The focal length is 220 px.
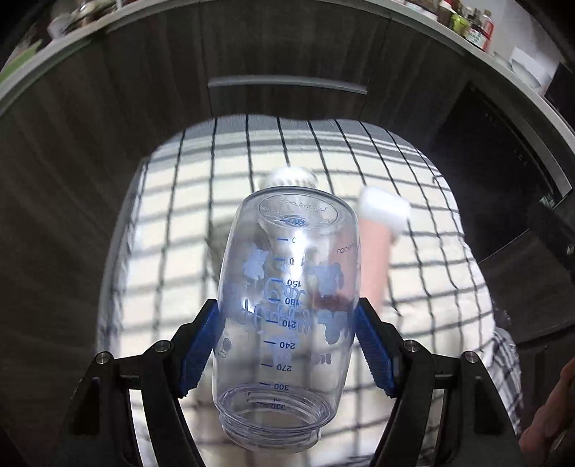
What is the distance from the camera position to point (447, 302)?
256 mm

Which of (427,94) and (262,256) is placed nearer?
(262,256)

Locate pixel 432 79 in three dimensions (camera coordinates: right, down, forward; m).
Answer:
(0.582, -0.633, 0.593)

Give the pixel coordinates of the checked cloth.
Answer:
(416, 202)

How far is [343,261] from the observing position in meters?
0.098

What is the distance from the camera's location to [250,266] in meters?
0.091

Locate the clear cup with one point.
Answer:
(287, 307)

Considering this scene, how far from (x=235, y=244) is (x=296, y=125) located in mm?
382

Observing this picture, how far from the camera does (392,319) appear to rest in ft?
0.794

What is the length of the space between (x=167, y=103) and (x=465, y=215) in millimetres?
1268

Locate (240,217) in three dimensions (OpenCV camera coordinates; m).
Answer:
(-0.023, -0.008, 0.106)

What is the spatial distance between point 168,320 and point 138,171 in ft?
3.123

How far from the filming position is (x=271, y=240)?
93 millimetres

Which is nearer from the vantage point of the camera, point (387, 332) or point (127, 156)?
point (387, 332)

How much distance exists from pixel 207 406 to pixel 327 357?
18.8 cm

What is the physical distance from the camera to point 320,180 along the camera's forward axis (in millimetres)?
340

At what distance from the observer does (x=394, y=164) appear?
0.382 m

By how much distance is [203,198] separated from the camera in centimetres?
30.5

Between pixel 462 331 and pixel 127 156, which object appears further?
pixel 127 156
